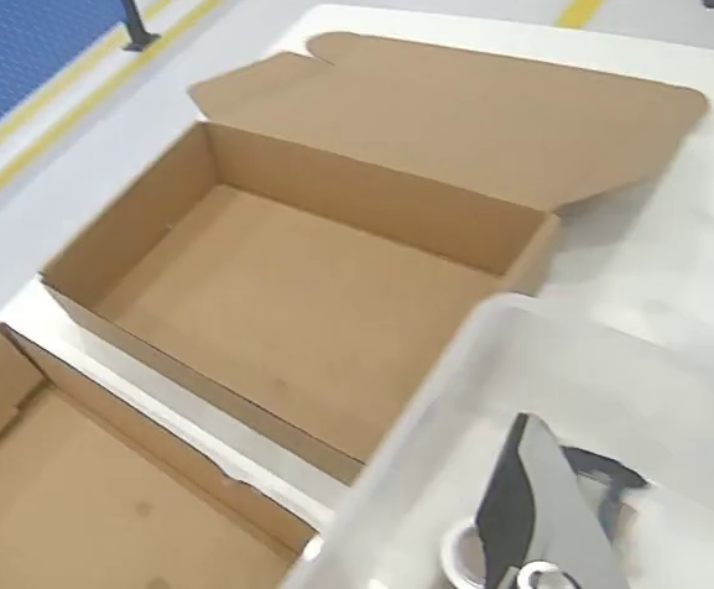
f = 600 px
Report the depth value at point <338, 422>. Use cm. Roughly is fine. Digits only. 41
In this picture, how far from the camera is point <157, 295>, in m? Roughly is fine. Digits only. 0.50
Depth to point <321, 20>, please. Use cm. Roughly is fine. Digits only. 77
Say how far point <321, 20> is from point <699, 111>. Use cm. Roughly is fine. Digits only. 43
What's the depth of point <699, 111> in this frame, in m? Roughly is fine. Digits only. 0.54
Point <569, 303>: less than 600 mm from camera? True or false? true
